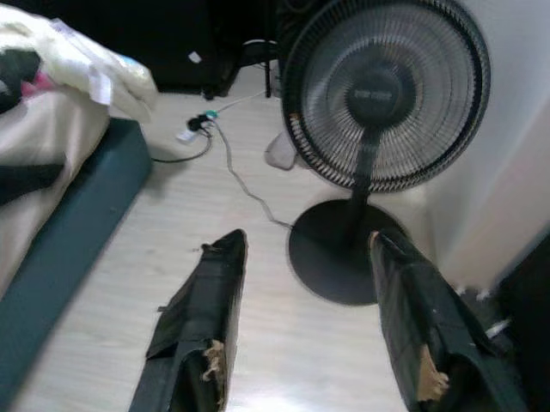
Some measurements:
> Say the depth of the power strip near (196, 124). Use m. Return JSON.
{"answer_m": 1.32}
> closer to camera: pixel (90, 41) or pixel (423, 36)? Return JSON.
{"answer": "pixel (423, 36)"}
> Along the viewing direction, how far away is pixel (33, 101)? Use m. Return JSON.
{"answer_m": 0.75}
> Find the distance between pixel (517, 145) and the camera. Use m. Return JSON.
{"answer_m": 0.55}
